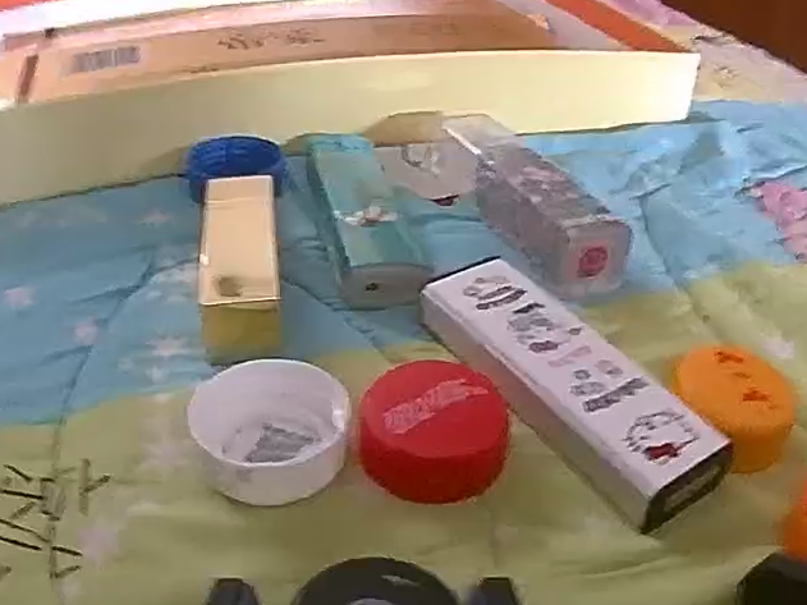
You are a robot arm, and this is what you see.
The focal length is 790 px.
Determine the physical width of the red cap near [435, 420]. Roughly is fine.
3 cm
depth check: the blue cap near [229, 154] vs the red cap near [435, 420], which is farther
the blue cap
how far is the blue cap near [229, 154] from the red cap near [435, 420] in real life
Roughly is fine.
13 cm
